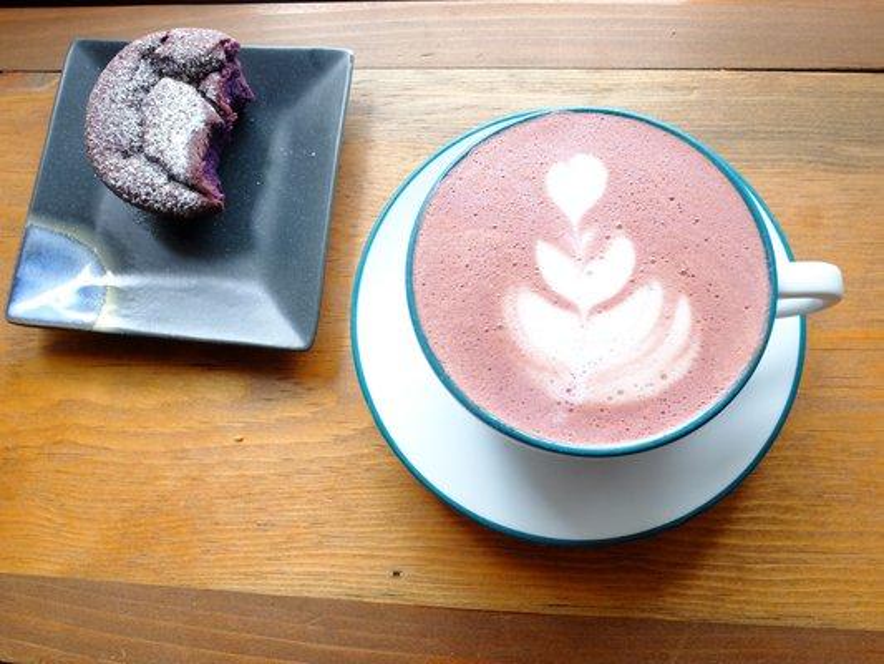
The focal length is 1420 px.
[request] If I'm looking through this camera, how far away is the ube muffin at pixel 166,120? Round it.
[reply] 52 cm.
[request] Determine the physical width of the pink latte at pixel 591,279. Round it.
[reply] 11 cm.
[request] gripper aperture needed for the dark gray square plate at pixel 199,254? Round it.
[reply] 12 cm.
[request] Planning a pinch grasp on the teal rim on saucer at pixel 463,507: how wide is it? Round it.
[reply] 14 cm.
